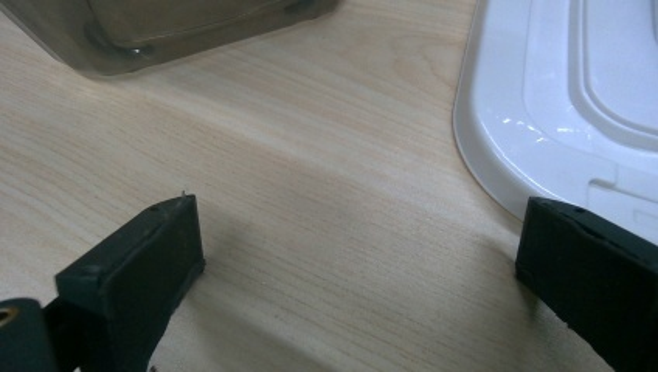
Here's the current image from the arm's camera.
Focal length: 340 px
Input: Estimate the distance between the camera and the spot at pixel column 253, row 37. [m] Answer in JSON.
Output: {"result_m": 0.143}
Input: Estimate the distance between the camera and the spot at pixel column 519, row 290. [m] Answer in JSON.
Output: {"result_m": 0.094}
Input: Estimate the distance between the camera and the spot at pixel column 615, row 214. [m] Answer in JSON.
Output: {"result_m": 0.094}
Input: Estimate the distance between the camera and the spot at pixel column 72, row 86. [m] Answer in JSON.
Output: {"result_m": 0.131}
Input: Estimate the distance between the camera and the spot at pixel column 486, row 169. [m] Answer in JSON.
Output: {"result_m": 0.106}
Input: Estimate the distance between the camera and the spot at pixel column 533, row 103. [m] Answer in JSON.
Output: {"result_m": 0.112}
Input: What's the as-the-crow-flies distance from the spot at pixel column 72, row 86 to the spot at pixel column 486, row 169? [m] Answer in JSON.
Output: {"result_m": 0.156}
